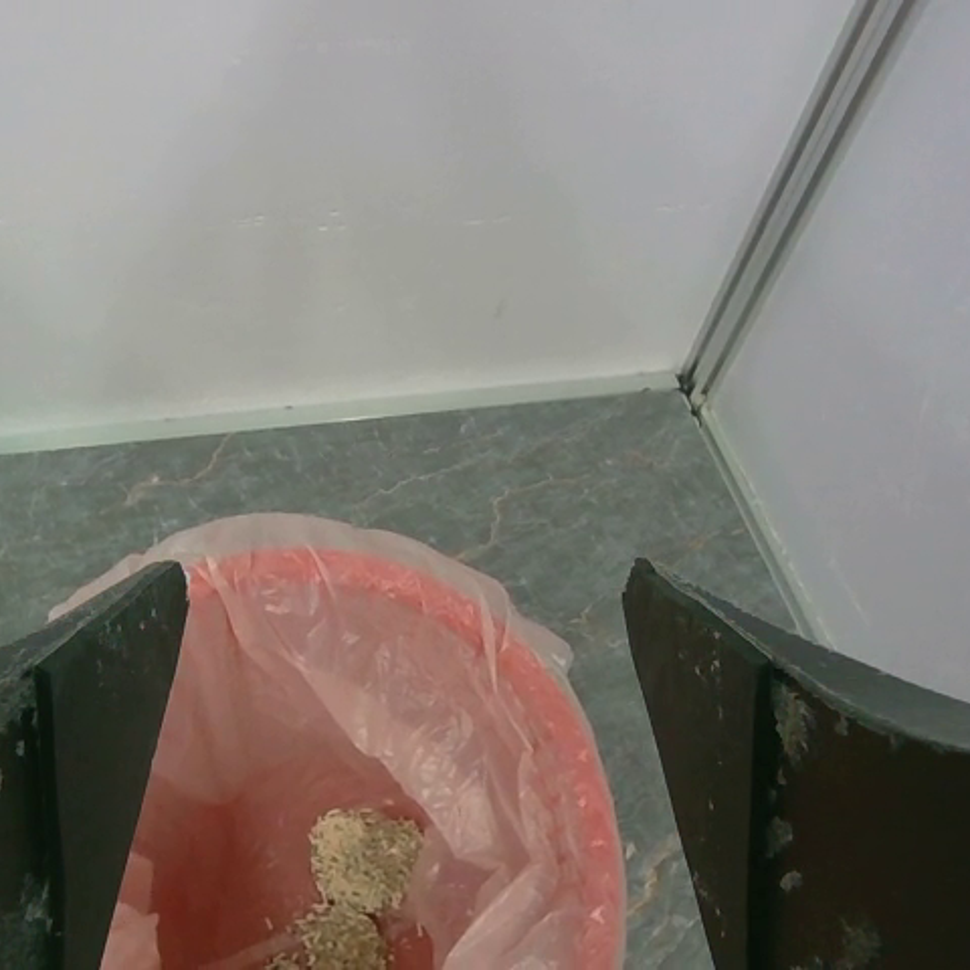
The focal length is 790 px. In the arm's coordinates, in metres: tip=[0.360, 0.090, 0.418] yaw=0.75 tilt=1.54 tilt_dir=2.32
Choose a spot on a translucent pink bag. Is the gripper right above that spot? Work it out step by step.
Translucent pink bag: at (360, 671)
Where the gripper would land: (381, 928)
Gap right in the picture ~ -0.013 m
Gap up in the picture ~ 0.084 m
Picture right, in the arm's axes = (cos(yaw), sin(yaw)) = (cos(0.75), sin(0.75)) = (0.732, 0.682)
Picture up, in the arm's axes = (-sin(yaw), cos(yaw)) = (-0.682, 0.732)
Move = gap right * picture right + gap up * picture up = -0.013 * (0.732, 0.682) + 0.084 * (-0.682, 0.732) = (-0.067, 0.053) m
Goal = tip + move = (0.360, 0.090) + (-0.067, 0.053) = (0.293, 0.143) m
Length of the move = sqrt((-0.067)**2 + 0.053**2) = 0.085 m
Lined up (within 0.02 m)? 0.085 >= 0.02, so no
